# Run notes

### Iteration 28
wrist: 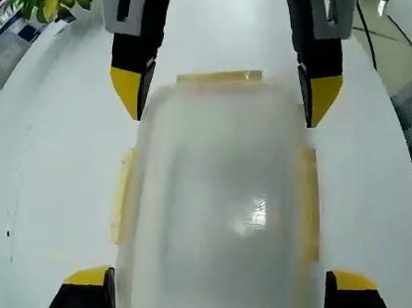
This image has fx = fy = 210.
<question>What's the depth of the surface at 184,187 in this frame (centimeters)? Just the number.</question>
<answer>18.8</answer>
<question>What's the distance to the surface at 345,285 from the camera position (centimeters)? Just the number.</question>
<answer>6.5</answer>
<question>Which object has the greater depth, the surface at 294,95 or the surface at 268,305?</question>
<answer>surface at 294,95</answer>
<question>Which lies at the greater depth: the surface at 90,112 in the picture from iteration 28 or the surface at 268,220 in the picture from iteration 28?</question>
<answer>surface at 90,112 in the picture from iteration 28</answer>

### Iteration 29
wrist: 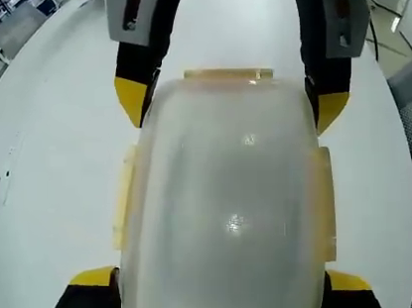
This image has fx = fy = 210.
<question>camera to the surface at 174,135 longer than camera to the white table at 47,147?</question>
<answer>No.</answer>
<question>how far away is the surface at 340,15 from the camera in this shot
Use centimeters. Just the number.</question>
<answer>6.1</answer>
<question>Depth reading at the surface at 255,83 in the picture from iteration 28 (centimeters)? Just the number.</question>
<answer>22.2</answer>

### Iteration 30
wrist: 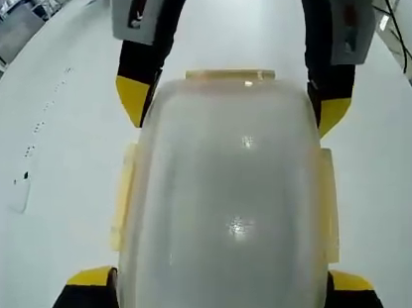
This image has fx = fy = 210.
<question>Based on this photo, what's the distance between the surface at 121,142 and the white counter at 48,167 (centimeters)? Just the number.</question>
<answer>12.0</answer>
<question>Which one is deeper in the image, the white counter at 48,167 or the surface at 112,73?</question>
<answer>surface at 112,73</answer>
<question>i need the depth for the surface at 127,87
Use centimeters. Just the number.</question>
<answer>10.3</answer>

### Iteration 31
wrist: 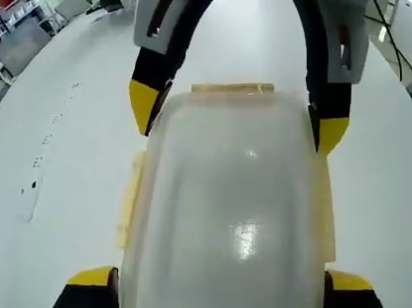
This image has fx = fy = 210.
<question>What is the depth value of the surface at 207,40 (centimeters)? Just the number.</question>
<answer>32.6</answer>
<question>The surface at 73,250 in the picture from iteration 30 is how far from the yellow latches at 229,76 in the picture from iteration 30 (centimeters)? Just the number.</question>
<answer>21.8</answer>
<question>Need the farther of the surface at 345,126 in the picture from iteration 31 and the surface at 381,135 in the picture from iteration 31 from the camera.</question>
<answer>surface at 381,135 in the picture from iteration 31</answer>
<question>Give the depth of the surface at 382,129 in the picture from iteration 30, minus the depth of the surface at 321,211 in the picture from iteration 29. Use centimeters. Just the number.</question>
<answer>7.0</answer>
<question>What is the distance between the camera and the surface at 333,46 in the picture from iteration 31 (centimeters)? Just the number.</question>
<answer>7.8</answer>
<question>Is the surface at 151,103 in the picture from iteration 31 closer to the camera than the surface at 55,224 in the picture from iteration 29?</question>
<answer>Yes.</answer>
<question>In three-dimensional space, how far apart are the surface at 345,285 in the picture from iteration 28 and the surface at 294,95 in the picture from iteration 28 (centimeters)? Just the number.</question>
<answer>19.0</answer>
